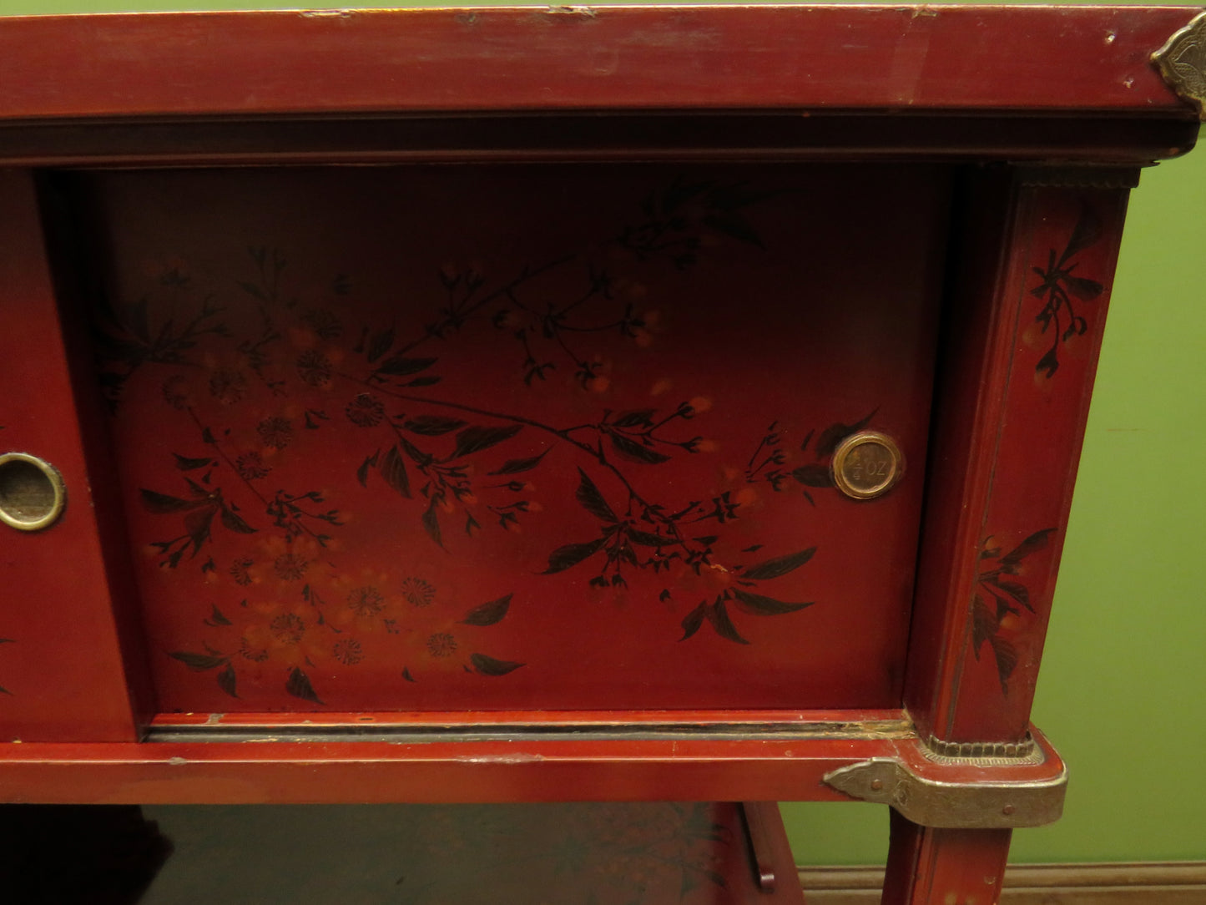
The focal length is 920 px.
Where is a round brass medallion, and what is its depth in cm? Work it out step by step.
Location: (867, 465)
Endpoints: (834, 480), (900, 450)
Span in pixels = √((900 - 834)² + (480 - 450)²) = 72 px
Physical span ≈ 2.3 cm
Depth = focal length × physical span / span in pixels = 920 × 2.3 / 72 = 29.4 cm
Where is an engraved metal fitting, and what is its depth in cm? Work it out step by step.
Location: (959, 788)
Endpoints: (824, 781), (1062, 793)
Span in pixels = √((1062 - 824)² + (793 - 781)²) = 238 px
Physical span ≈ 7.7 cm
Depth = focal length × physical span / span in pixels = 920 × 7.7 / 238 = 29.8 cm
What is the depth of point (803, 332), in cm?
28.6
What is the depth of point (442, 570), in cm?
30.5
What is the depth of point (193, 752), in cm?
30.7
